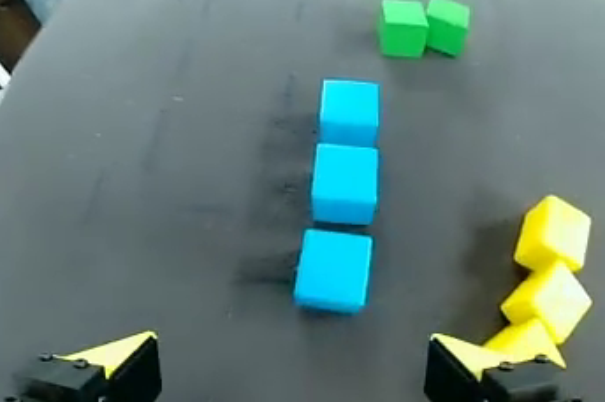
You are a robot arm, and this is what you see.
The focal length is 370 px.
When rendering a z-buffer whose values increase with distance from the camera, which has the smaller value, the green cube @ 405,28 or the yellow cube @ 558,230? The yellow cube
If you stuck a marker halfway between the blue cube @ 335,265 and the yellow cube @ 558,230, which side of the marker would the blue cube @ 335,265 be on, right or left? Left
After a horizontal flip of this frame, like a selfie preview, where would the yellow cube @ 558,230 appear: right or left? Left
